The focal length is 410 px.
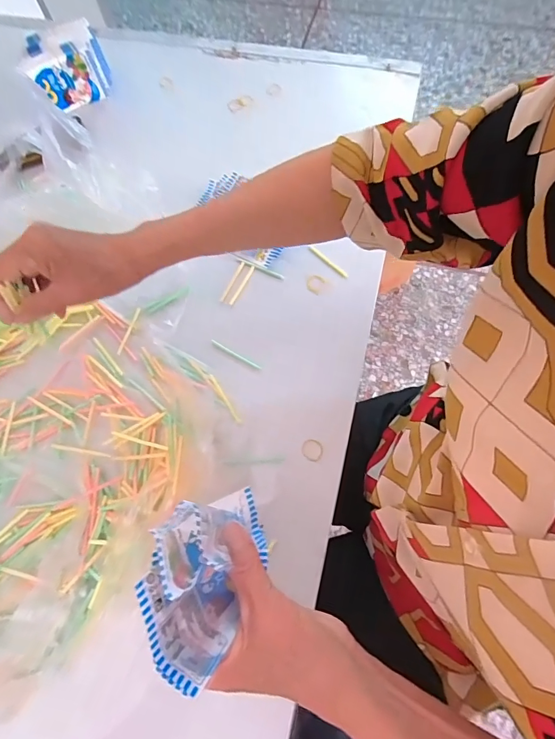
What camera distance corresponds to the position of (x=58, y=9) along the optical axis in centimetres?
105.6

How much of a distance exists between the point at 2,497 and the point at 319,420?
31.8 cm

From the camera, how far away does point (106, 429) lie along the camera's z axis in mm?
418

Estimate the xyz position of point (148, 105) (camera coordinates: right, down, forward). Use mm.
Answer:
(-201, -411, 635)

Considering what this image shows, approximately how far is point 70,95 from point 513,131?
2.040 feet

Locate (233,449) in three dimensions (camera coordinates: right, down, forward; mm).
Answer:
(-44, 80, 405)

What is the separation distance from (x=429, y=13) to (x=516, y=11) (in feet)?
1.380

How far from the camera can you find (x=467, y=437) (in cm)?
25.4

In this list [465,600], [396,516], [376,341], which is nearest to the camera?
[465,600]

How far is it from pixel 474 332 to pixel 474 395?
1.61 inches

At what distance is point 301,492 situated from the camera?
1.287 ft

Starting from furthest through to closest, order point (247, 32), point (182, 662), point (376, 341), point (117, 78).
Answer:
point (247, 32) > point (376, 341) > point (117, 78) > point (182, 662)

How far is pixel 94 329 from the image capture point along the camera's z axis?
46.1cm

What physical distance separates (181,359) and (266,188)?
0.202 meters

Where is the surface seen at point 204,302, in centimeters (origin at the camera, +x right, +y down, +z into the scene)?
(-8.4, -7.7, 47.1)

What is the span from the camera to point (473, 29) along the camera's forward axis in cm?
189.8

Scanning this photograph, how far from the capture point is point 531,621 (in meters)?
0.209

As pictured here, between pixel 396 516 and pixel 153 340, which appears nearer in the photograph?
pixel 396 516

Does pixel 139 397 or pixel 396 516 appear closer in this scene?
pixel 396 516

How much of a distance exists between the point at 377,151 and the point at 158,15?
222.2cm

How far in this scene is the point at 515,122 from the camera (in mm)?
217

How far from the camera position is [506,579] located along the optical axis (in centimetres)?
22.1

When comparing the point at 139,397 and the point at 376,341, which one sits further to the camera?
the point at 376,341
